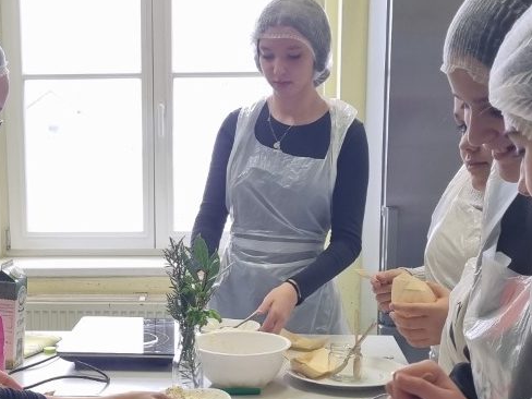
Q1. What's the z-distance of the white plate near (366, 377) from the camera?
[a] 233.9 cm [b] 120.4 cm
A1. [a]

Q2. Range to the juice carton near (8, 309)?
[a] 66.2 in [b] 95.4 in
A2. [b]

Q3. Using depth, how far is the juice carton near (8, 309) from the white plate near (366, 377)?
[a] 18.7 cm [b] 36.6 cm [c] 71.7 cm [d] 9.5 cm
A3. [c]

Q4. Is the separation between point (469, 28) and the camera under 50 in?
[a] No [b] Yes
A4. [a]

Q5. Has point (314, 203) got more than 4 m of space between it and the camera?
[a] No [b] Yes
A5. [a]

